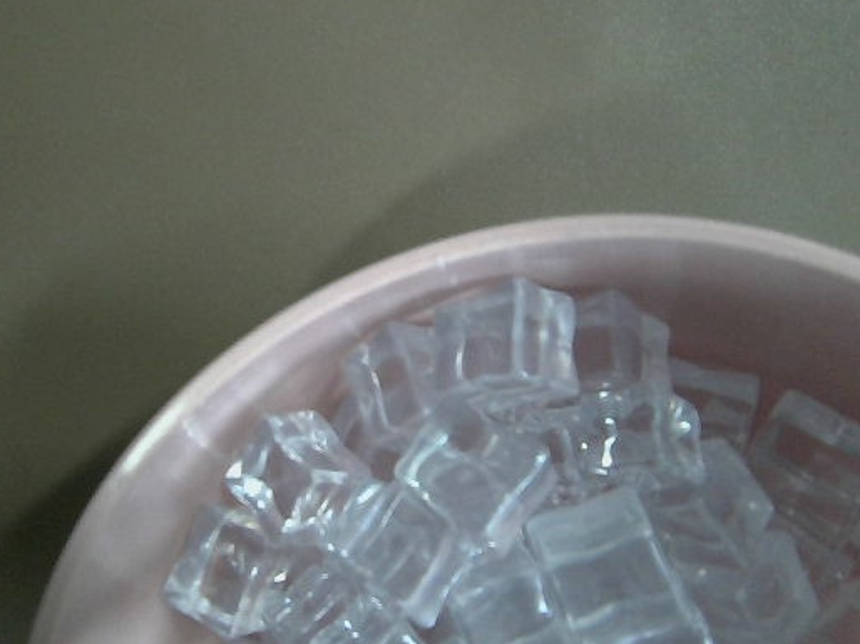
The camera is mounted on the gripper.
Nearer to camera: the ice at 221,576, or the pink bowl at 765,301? the pink bowl
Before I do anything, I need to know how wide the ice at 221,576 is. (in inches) 0.8 inches
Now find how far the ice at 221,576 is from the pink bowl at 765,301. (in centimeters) 12.5 centimeters
